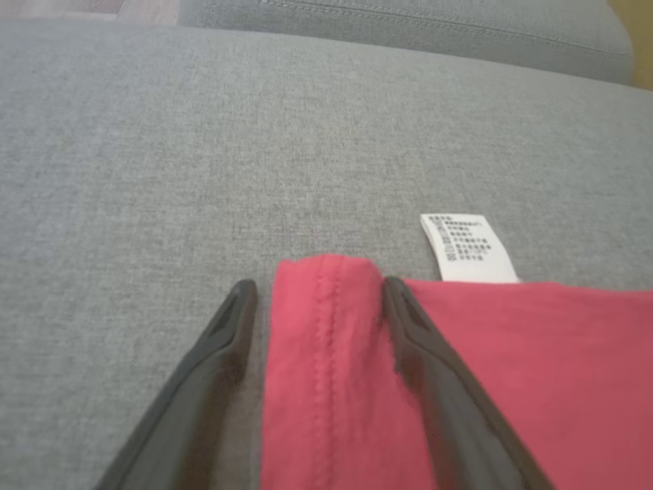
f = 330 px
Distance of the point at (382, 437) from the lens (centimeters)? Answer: The camera sees the point at (382, 437) at a depth of 7.7 cm.
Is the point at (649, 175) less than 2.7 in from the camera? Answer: No
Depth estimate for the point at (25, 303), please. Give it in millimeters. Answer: The camera is separated from the point at (25, 303) by 87 mm.
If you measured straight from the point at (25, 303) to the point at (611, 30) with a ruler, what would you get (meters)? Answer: The straight-line distance between the point at (25, 303) and the point at (611, 30) is 0.588 m.
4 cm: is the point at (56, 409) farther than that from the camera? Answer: Yes
